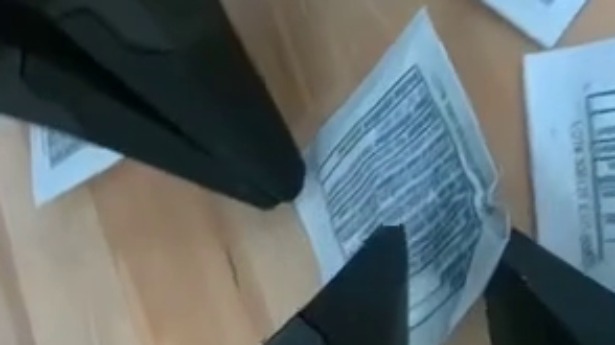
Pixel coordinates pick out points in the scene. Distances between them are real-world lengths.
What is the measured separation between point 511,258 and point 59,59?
0.076 m

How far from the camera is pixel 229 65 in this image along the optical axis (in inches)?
4.48

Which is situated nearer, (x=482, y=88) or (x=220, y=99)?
(x=482, y=88)

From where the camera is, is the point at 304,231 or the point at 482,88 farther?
the point at 304,231

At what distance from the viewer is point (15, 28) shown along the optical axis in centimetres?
11.0

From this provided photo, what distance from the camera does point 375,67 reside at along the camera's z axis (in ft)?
0.349

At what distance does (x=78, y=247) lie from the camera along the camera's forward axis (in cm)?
16.3

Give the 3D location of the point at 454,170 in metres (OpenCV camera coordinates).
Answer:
(0.021, 0.000, 0.096)

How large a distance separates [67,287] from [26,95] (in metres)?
0.063

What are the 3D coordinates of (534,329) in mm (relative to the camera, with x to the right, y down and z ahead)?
(29, 20, 85)

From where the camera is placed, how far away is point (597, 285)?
0.081 meters

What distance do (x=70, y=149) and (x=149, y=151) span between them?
0.181 ft

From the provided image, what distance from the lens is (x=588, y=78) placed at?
0.272ft

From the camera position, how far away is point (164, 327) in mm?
142

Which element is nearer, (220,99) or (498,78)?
(498,78)

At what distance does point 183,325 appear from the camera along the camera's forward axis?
0.138 meters

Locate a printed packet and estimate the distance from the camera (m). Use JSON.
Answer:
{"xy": [404, 182], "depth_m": 0.102}

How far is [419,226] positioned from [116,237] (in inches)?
3.09
